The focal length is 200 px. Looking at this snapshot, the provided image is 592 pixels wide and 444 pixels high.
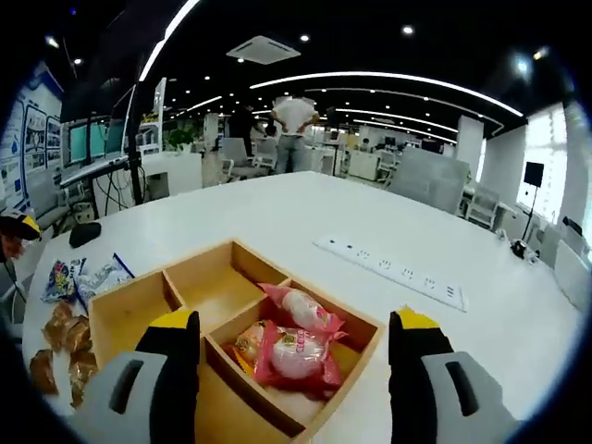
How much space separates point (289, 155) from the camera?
9.348ft

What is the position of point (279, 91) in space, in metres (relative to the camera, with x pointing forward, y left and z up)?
(4.517, 0.414, 3.765)

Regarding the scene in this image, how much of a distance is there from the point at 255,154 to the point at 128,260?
332.9 centimetres

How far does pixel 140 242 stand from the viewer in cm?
28.2

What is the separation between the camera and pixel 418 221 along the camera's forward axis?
0.50m

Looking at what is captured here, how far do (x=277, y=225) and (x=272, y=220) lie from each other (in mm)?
23

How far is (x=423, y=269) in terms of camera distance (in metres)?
0.28

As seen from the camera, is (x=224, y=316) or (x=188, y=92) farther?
(x=188, y=92)

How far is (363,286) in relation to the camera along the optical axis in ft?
0.82

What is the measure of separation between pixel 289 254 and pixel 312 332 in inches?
7.44

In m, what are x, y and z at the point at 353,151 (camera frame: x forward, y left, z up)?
(4.670, -1.544, 1.938)

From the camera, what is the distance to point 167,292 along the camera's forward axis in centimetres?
18.1

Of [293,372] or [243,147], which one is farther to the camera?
[243,147]

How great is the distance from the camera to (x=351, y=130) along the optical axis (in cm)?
494.7

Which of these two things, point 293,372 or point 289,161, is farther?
point 289,161

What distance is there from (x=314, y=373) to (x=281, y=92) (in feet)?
19.52

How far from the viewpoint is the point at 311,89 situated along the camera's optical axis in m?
4.47

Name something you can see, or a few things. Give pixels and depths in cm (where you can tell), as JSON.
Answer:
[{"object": "pink marshmallow packs", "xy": [294, 345], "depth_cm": 11.5}, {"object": "wall posters", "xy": [26, 148]}, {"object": "wooden tray", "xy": [141, 308], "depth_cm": 15.3}]
